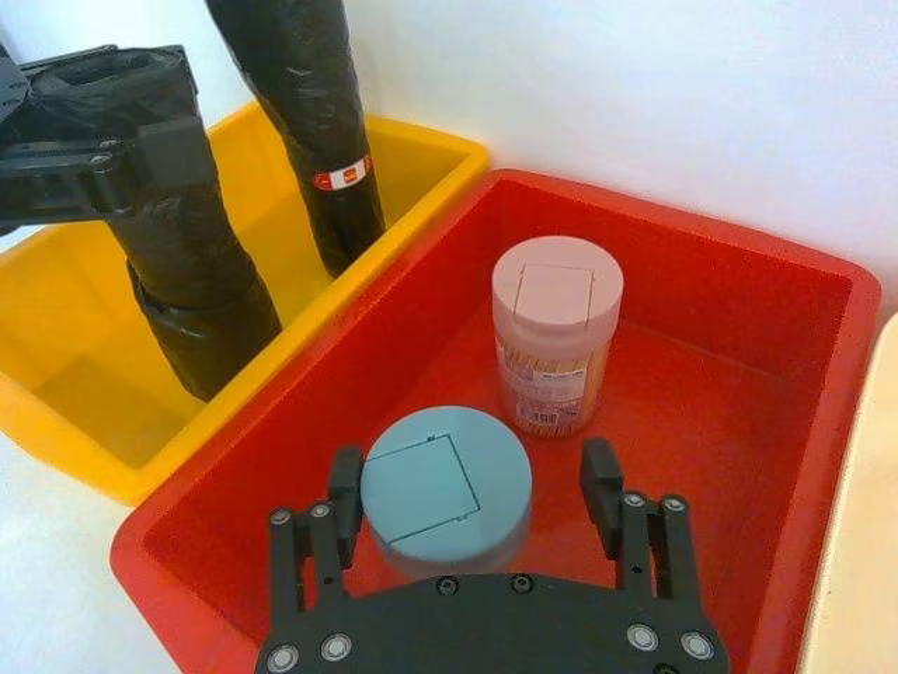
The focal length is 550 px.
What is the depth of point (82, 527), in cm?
24.8
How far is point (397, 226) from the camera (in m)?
0.260
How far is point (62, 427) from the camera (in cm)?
19.7
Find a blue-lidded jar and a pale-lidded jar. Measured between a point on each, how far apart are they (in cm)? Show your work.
Blue-lidded jar: at (446, 485), depth ≈ 14.7 cm
Pale-lidded jar: at (557, 339), depth ≈ 20.1 cm
Gap in the image plane ≈ 5.6 cm
Depth gap = 20.1 - 14.7 = 5.4 cm
Total distance = √(gap in the image plane² + depth gap²) = √(5.6² + 5.4²) = 7.8 cm
